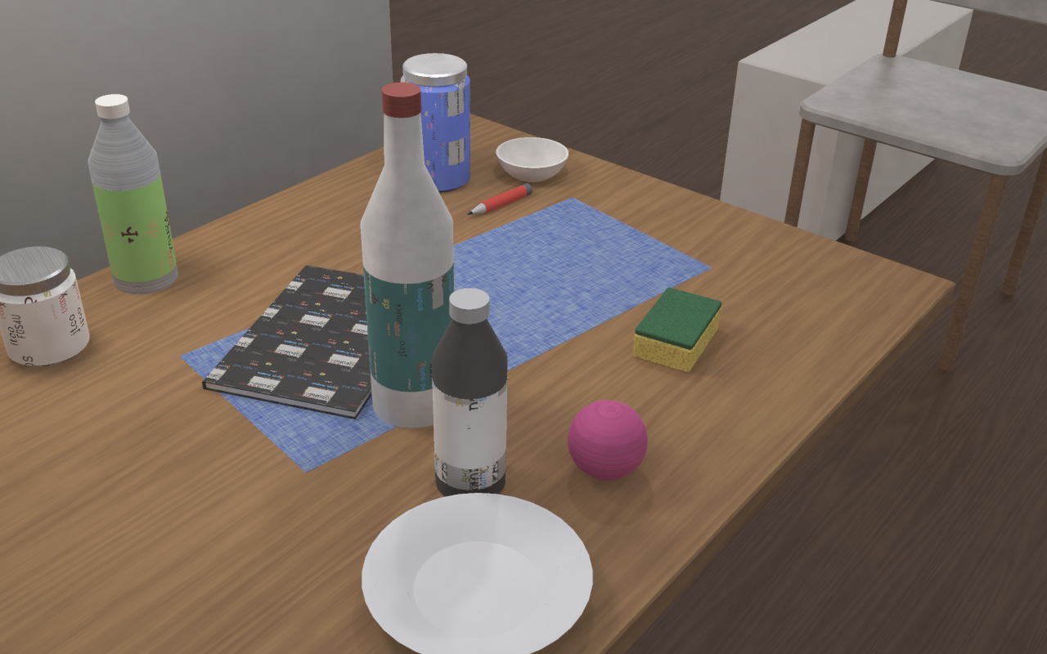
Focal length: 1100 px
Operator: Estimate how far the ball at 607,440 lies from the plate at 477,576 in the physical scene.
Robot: approx 15.2 centimeters
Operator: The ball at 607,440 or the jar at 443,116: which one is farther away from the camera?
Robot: It would be the jar.
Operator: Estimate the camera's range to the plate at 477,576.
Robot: I'd estimate 82.9 centimeters.
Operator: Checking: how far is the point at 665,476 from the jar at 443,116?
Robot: My estimate is 57.0 centimeters.
